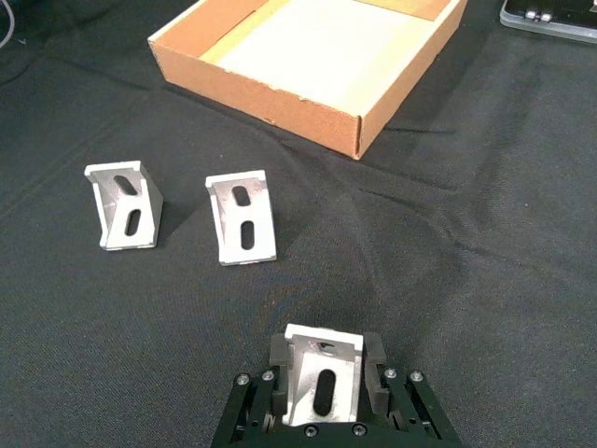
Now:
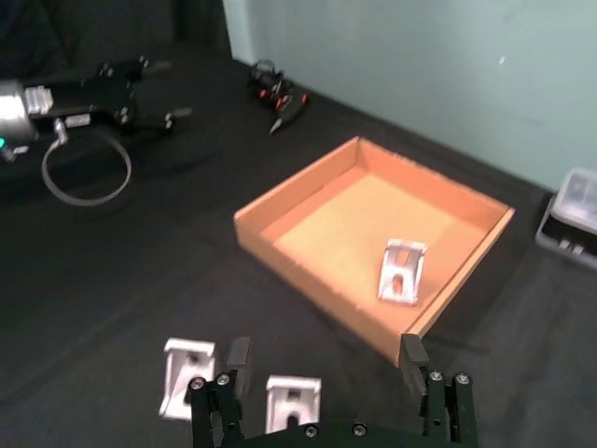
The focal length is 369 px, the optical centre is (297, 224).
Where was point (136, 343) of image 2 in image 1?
[65, 194]
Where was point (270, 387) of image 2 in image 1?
[209, 186]
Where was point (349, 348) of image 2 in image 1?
[302, 154]
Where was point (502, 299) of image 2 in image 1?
[466, 81]
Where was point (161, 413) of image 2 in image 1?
[103, 245]
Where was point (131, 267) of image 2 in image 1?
[45, 125]
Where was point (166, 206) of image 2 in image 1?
[75, 60]
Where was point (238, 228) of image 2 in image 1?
[158, 54]
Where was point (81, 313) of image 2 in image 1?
out of view
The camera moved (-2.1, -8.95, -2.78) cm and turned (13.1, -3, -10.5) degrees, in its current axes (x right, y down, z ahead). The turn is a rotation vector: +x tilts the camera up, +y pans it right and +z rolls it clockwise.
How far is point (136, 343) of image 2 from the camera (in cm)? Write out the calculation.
Match in image 1: (65, 194)
Lens distortion: small
Corrected for the turn = (65, 194) rotated by (-13.1, 3, 10.5) degrees = (93, 239)
Shift in y = 239 − 343 = -104 px
Pixels from centre = 239 − 224 = 15 px
Depth = (focal length × move down − pixels from centre × move ahead) / shift = (369 × (-8.95) − 15 × (-2.78)) / (-104) = (-3302.55 − (-41.7)) / (-104) = -3260.85 / (-104) = 31.4 cm
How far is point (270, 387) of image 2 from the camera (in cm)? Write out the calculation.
Match in image 1: (209, 186)
Lens distortion: small
Corrected for the turn = (209, 186) rotated by (-13.1, 3, 10.5) degrees = (230, 257)
Shift in y = 257 − 387 = -130 px
Pixels from centre = 257 − 224 = 33 px
Depth = (focal length × move down − pixels from centre × move ahead) / shift = (369 × (-8.95) − 33 × (-2.78)) / (-130) = (-3302.55 − (-91.74)) / (-130) = -3210.81 / (-130) = 24.7 cm
